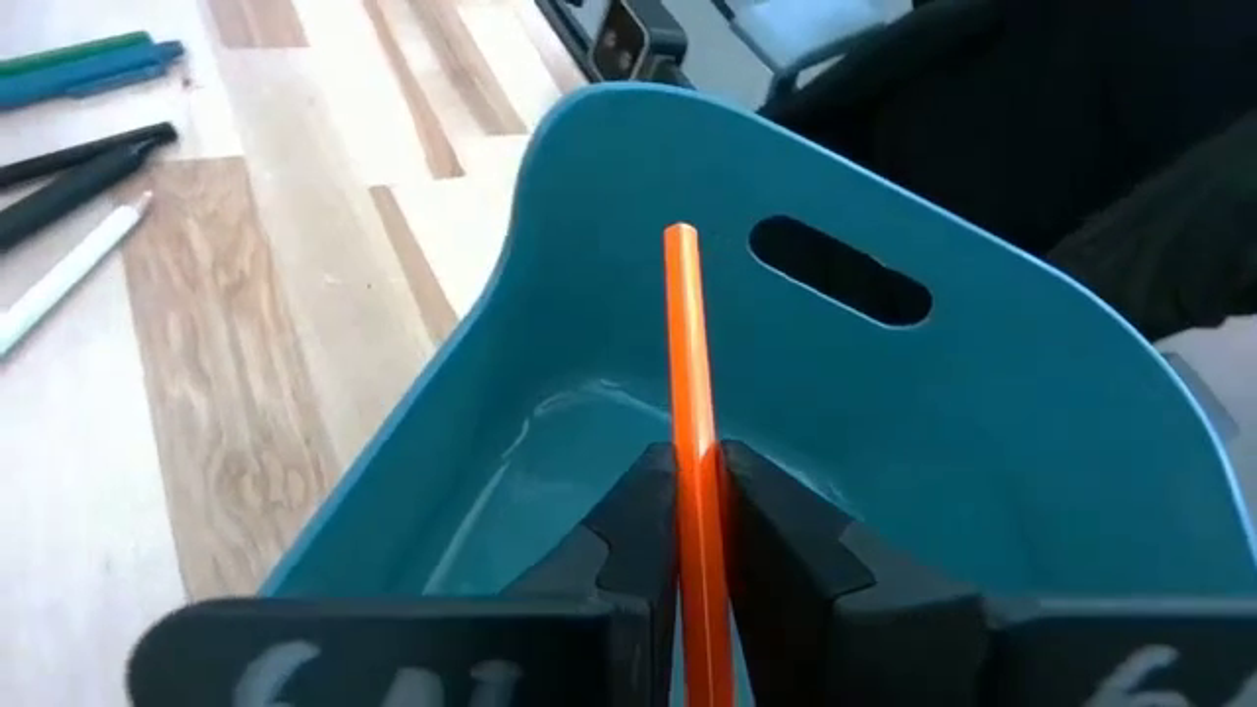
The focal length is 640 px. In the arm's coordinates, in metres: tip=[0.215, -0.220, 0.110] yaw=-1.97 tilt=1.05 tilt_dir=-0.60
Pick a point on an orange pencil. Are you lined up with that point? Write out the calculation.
Orange pencil: pixel (684, 354)
Where the gripper would land, going straight down: (693, 471)
Gap right in the image ≈ -0.006 m
Gap up in the image ≈ 0.015 m
Image right, in the arm's axes = (cos(yaw), sin(yaw)) = (cos(-1.97), sin(-1.97)) = (-0.389, -0.921)
Image up, in the arm's axes = (-sin(yaw), cos(yaw)) = (0.921, -0.389)
Move = gap right × image right + gap up × image up = -0.006 × (-0.389, -0.921) + 0.015 × (0.921, -0.389) = (0.016, 0.000) m
Goal = tip + move = (0.215, -0.220) + (0.016, 0.000) = (0.231, -0.220) m
Distance to move = √(0.016² + 0.000²) = 0.016 m
Lined up (within 0.02 m)? 0.016 < 0.02, so yes
